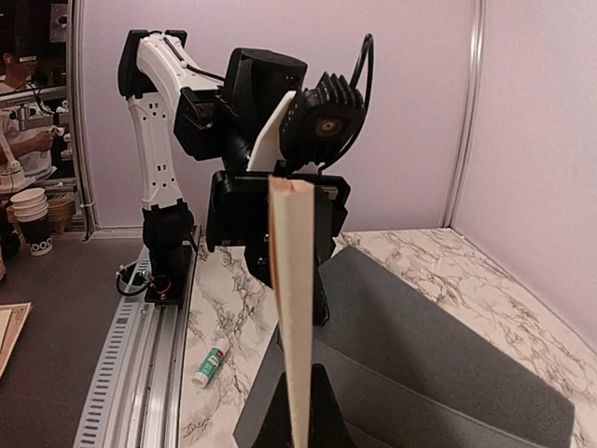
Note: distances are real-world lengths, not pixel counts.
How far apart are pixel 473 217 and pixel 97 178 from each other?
1.019m

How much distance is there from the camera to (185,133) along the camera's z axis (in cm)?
30.5

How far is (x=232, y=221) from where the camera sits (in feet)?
0.694

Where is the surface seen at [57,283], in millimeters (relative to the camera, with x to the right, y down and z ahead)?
(-467, 123, 519)

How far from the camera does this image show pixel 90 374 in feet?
1.144

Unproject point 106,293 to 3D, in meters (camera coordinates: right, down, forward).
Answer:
(-0.339, 0.132, 0.518)

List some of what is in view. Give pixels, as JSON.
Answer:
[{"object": "cream letter", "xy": [291, 299]}]

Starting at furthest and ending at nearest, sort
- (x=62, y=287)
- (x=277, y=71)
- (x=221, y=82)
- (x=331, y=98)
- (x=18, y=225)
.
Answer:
(x=18, y=225) → (x=62, y=287) → (x=221, y=82) → (x=277, y=71) → (x=331, y=98)

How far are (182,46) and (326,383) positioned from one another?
48.3 cm

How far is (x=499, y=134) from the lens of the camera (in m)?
0.707

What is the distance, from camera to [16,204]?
1.751 ft

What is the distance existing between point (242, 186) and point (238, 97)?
84mm

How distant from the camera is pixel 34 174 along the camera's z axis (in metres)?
1.184

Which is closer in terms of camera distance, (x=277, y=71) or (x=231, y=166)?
(x=277, y=71)

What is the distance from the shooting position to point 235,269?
2.061 ft

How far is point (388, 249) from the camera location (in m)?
0.743

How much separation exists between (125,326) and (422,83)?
2.869ft

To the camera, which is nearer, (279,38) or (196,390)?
(196,390)
